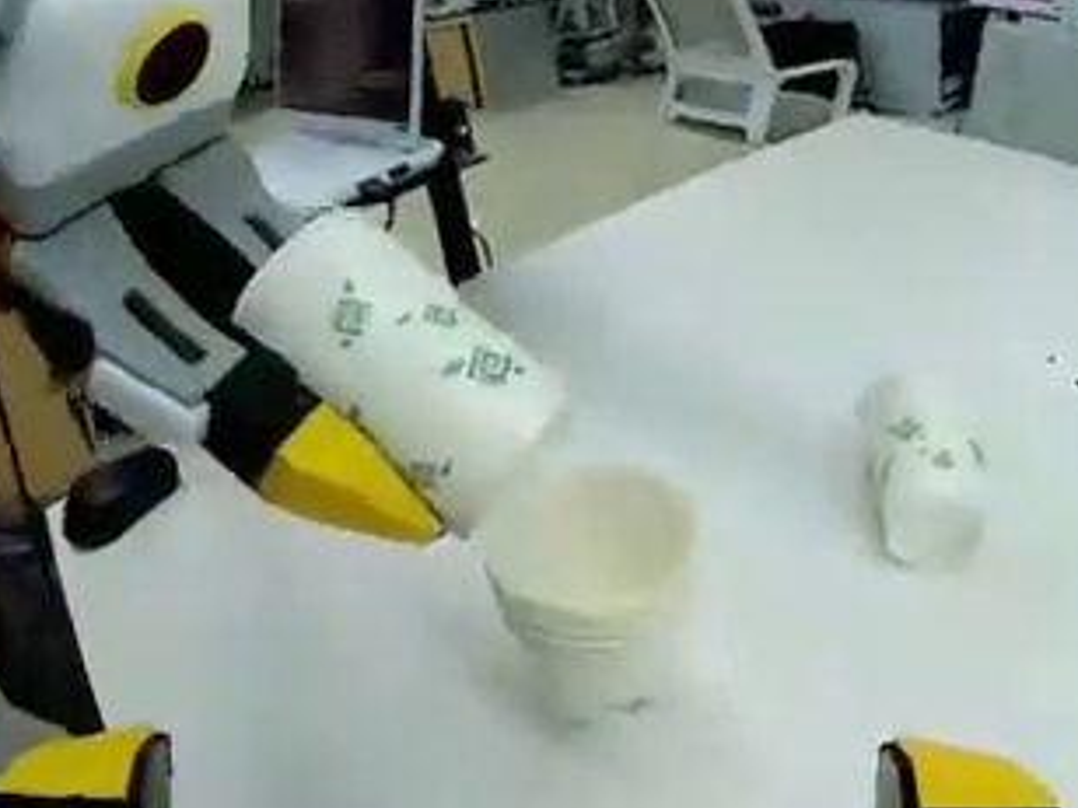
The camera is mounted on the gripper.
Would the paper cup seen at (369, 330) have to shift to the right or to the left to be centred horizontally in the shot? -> right
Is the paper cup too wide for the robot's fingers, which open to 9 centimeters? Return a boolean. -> false
